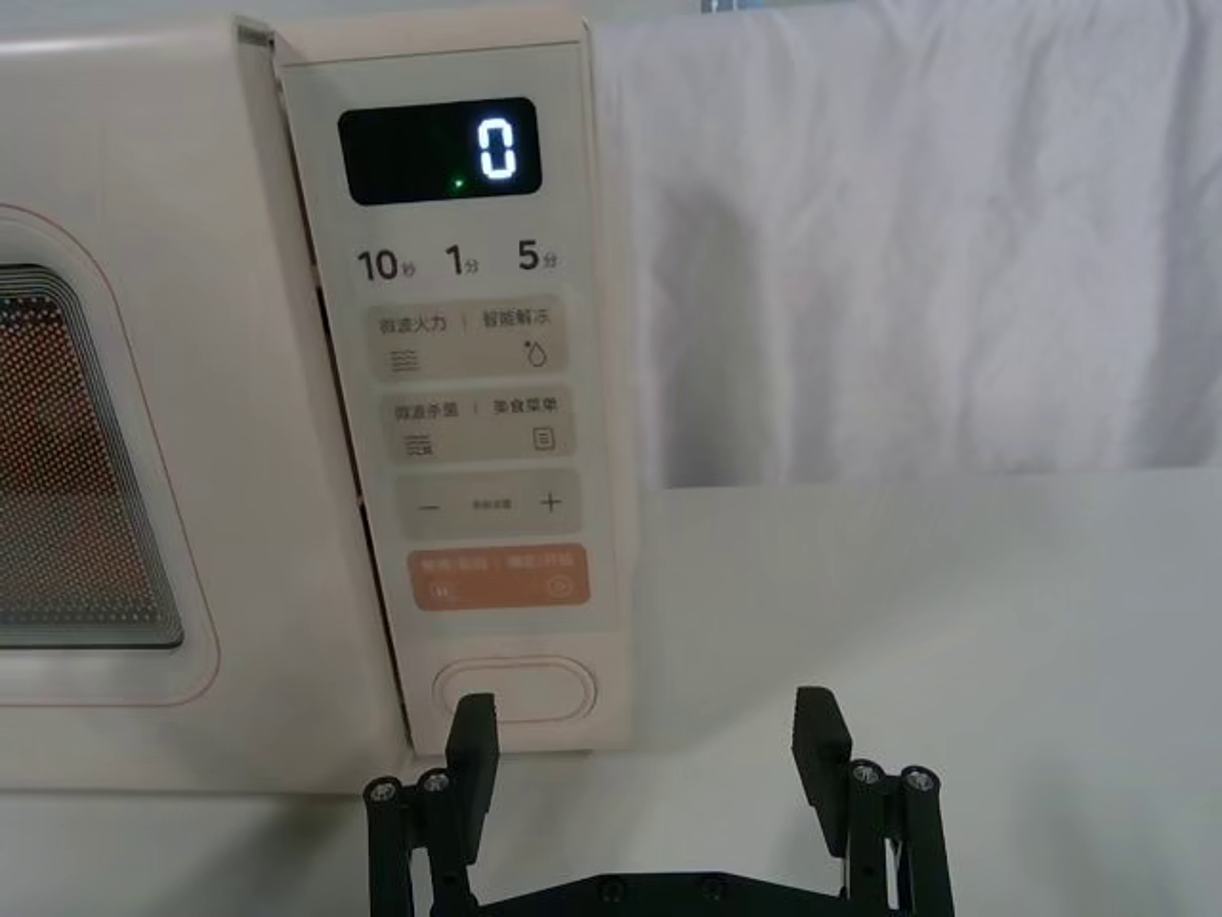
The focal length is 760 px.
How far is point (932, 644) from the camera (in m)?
0.34
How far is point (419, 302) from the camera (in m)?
0.21
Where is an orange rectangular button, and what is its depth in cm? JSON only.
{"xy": [499, 575], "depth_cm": 24.8}
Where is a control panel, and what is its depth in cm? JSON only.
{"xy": [468, 365], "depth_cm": 22.2}
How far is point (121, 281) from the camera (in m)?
0.22
